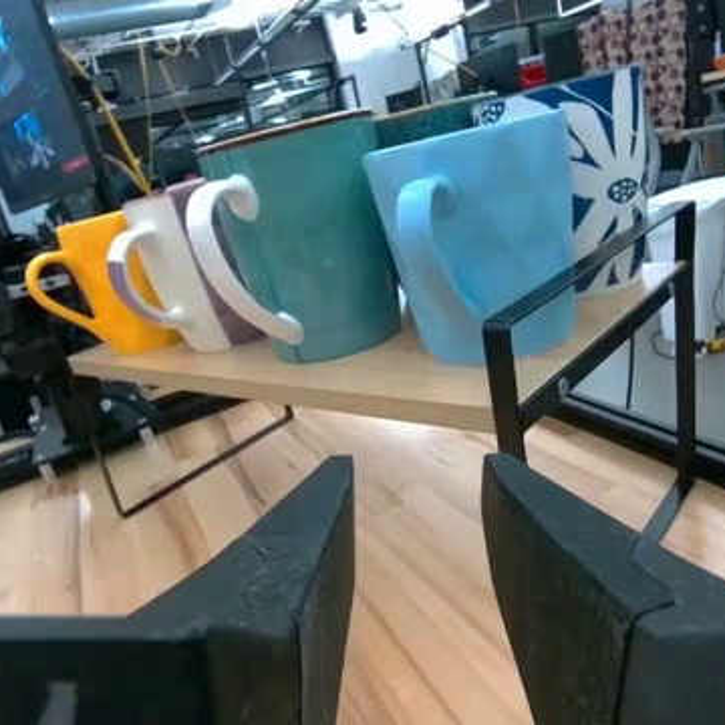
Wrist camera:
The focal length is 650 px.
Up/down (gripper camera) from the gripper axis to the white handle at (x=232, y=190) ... up
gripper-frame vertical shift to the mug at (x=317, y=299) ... down: 3.0 centimeters
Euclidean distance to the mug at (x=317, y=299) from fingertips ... 23.6 centimeters
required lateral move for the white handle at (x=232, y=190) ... left
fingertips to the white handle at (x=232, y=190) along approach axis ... 22.3 centimeters
